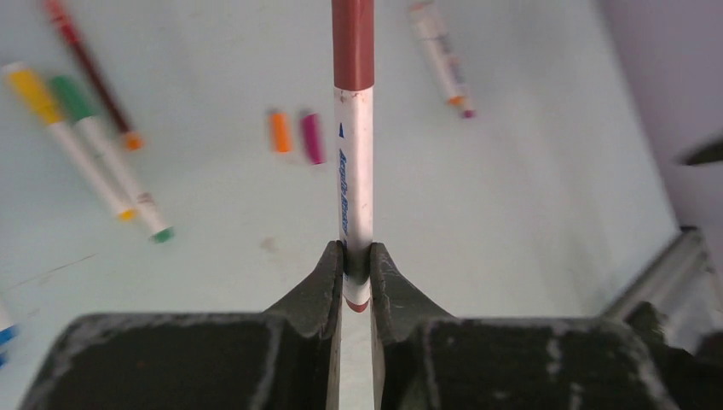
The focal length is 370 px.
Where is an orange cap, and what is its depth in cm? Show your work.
Pixel: (279, 133)
Endpoints: (276, 112), (283, 152)
Size in the image = sqrt((283 - 276)^2 + (152 - 112)^2) = 41 px
Real size: about 3.3 cm
Depth = focal length * real size / size in the image = 370 * 3.3 / 41 = 29.8 cm
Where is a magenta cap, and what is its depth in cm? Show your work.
Pixel: (311, 137)
Endpoints: (307, 112), (317, 164)
Size in the image = sqrt((317 - 307)^2 + (164 - 112)^2) = 53 px
Real size: about 4.4 cm
Depth = focal length * real size / size in the image = 370 * 4.4 / 53 = 30.7 cm
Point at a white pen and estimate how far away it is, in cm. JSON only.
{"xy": [354, 179], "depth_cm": 12.3}
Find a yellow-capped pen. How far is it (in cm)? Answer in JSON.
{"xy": [51, 119], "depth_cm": 22.7}
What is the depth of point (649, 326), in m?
0.49
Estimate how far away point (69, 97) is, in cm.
23.2
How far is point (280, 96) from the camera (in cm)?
30.6
